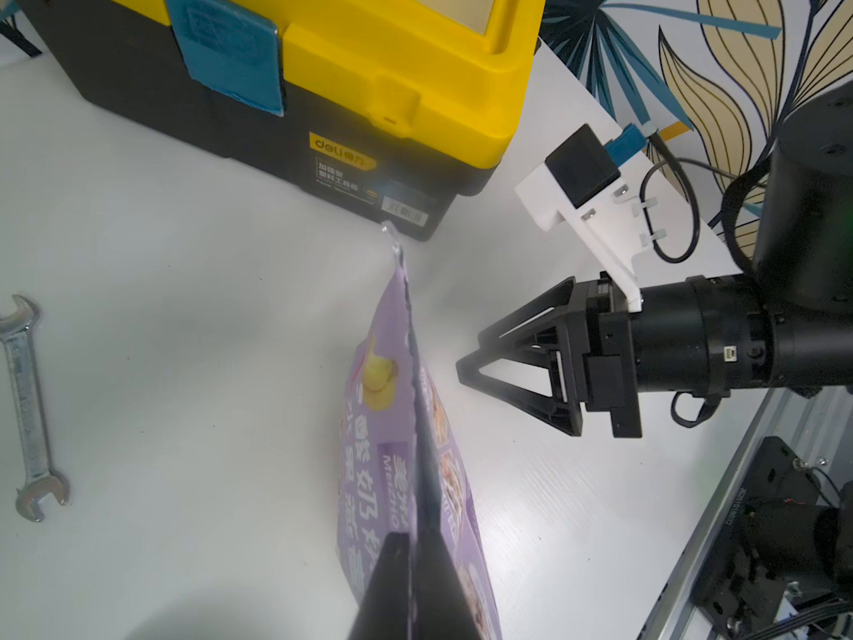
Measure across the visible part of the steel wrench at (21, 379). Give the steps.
Physical size ≈ 12.3 cm
Edges: (10, 316), (43, 496)
Apparent size = √((43 − 10)² + (496 − 316)²) = 183 px
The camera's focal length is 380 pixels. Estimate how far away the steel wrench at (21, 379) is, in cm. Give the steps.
Depth = focal length × physical size / apparent size = 380 × 12.3 / 183 = 25.5 cm
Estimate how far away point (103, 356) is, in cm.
28.2
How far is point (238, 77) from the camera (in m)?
0.240
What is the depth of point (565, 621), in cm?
31.2
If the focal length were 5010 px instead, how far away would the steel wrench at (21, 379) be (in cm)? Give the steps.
Depth = focal length × physical size / apparent size = 5010 × 12.3 / 183 = 336.7 cm
